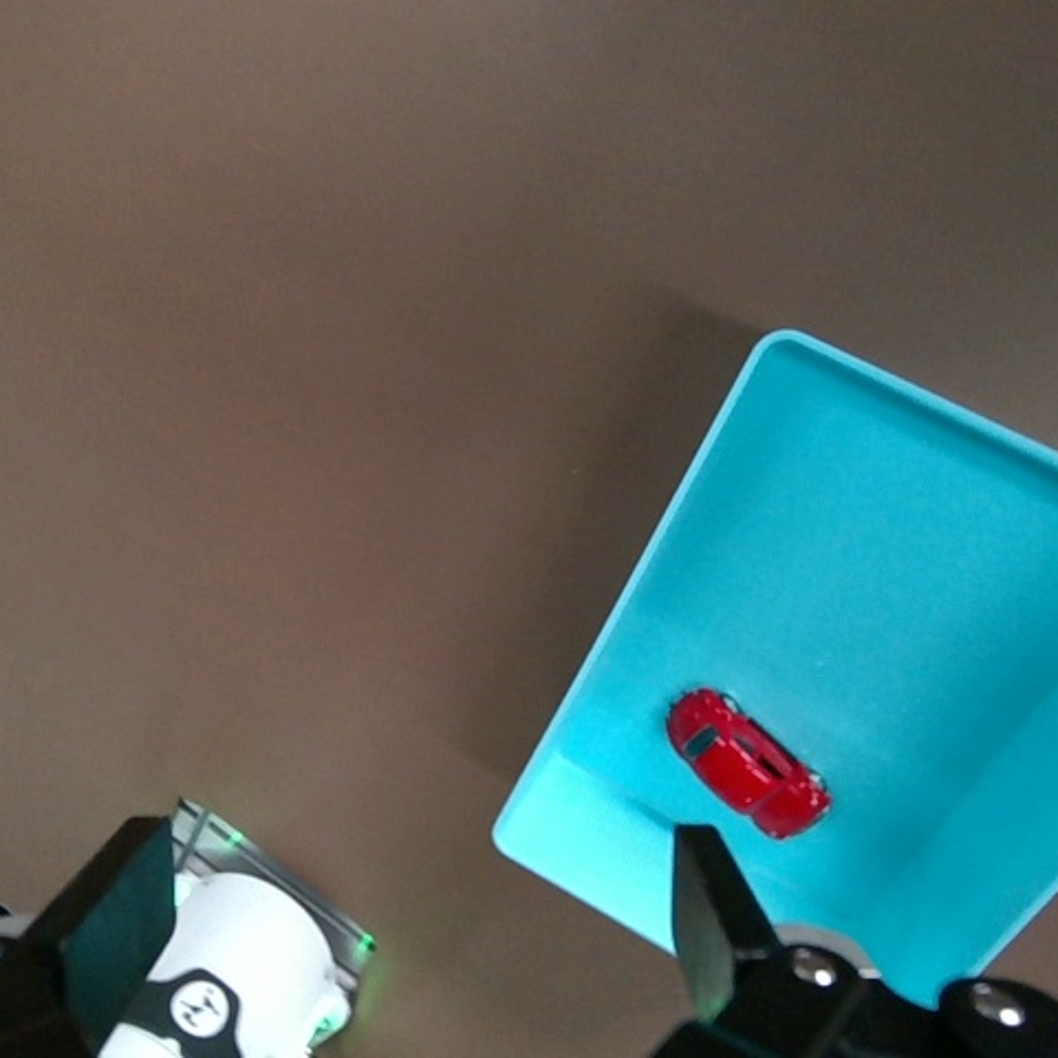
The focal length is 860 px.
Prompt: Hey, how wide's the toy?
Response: 4.7 cm

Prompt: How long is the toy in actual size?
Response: 10.3 cm

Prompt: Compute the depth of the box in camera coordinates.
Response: 43.6 cm

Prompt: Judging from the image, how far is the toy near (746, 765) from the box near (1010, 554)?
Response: 18.0 cm

